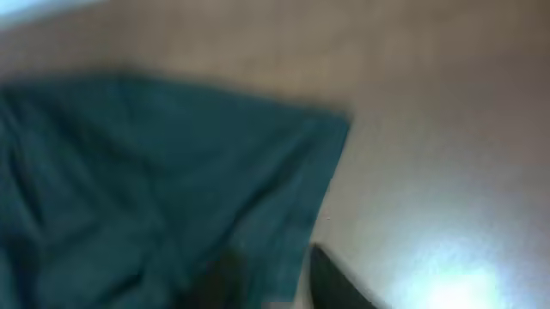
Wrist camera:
**Question:** The gripper needs to line up with the green T-shirt seen at (154, 172); what side-to-side move does that take? Report lengths in cm. Use signs: + is left.
**Answer:** 12.2

**Question:** The green T-shirt seen at (154, 172) — how far ahead of the fingertips along the approach axis? Report lengths in cm.
**Answer:** 17.7

